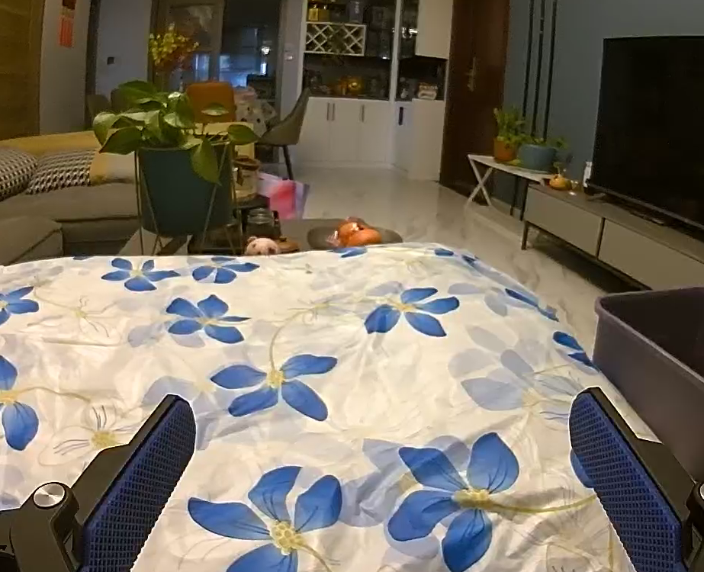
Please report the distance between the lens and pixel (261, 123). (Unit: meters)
3.494 m.
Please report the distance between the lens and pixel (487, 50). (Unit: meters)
3.610 m.
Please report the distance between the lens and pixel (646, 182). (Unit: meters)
1.849 m.
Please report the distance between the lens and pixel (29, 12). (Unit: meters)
2.387 m.
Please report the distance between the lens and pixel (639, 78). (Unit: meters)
1.768 m.
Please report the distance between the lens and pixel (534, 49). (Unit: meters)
2.876 m.
